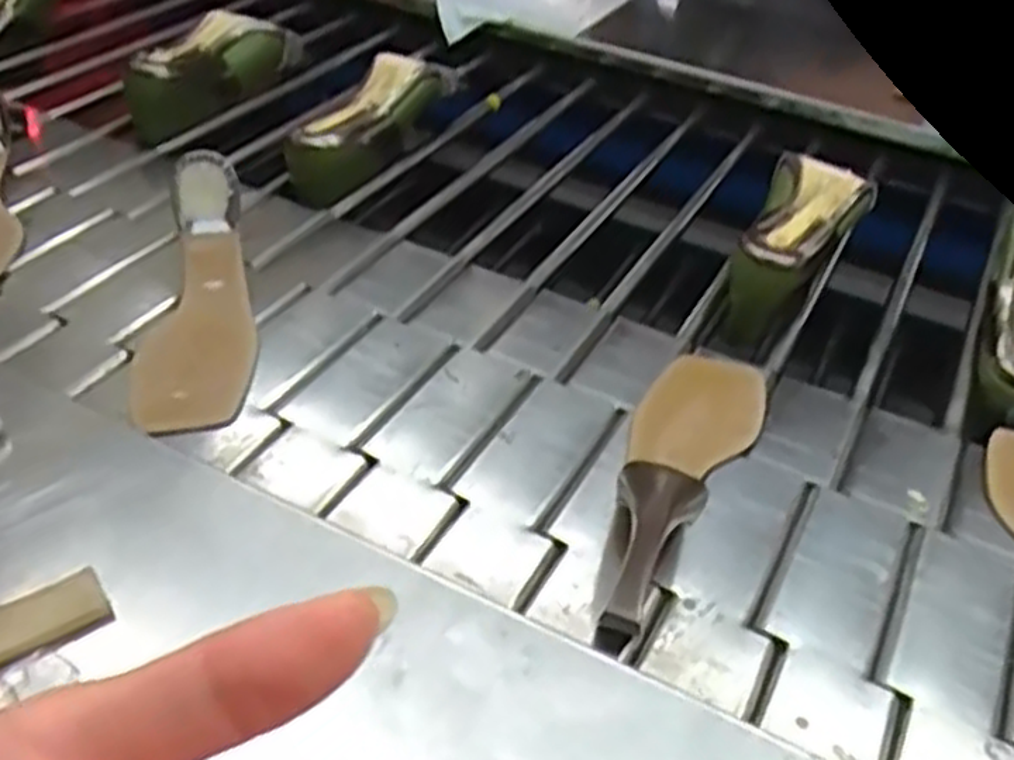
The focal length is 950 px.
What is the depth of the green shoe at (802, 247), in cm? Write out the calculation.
Opposite edges: (835, 165), (746, 347)
Real span across the line of sight ≈ 16.5 cm
Span in pixels = √((835 - 746)² + (347 - 165)²) = 203 px
Distance from the camera = focal length × real span / span in pixels = 950 × 16.5 / 203 = 77.2 cm
